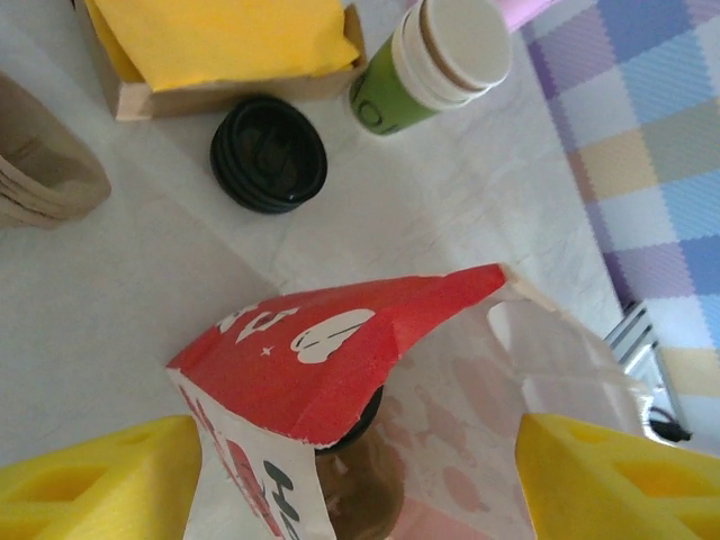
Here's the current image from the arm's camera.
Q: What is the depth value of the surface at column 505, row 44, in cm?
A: 35.4 cm
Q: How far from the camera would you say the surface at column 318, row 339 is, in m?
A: 0.177 m
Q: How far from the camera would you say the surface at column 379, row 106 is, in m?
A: 0.395 m
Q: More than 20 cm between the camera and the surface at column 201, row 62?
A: Yes
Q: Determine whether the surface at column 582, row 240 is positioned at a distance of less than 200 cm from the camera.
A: Yes
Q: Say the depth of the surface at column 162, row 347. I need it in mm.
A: 327 mm
